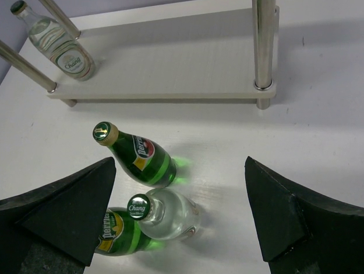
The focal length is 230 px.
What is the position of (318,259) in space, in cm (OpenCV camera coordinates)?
(4.0, 3.6, 6.6)

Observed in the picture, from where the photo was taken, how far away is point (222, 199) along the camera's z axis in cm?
37.9

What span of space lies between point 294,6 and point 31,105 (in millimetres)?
706

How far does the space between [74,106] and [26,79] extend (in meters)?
0.246

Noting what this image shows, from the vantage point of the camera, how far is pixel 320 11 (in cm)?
46.2

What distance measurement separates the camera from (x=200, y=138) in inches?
17.12

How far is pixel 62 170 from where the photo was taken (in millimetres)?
508

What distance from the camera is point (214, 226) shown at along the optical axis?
1.201ft

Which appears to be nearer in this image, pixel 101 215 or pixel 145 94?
pixel 101 215

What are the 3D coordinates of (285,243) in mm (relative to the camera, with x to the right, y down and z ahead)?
(39, 40, 85)

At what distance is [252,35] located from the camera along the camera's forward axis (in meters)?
0.409

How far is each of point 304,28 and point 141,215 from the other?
47.6 cm

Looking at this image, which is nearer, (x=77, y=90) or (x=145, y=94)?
(x=145, y=94)

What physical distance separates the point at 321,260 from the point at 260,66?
11.87 inches

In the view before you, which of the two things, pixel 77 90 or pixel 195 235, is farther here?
pixel 77 90

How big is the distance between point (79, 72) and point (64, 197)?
44.7 centimetres

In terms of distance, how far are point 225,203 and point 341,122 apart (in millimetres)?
232

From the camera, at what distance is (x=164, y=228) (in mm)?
267

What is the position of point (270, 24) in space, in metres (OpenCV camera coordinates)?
(0.102, -0.129, 0.259)

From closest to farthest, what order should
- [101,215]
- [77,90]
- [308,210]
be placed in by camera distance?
1. [308,210]
2. [101,215]
3. [77,90]

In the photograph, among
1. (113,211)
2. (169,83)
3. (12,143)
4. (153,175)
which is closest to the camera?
(113,211)

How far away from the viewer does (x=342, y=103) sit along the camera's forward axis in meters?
0.378

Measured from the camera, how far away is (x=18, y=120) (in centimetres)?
62.5
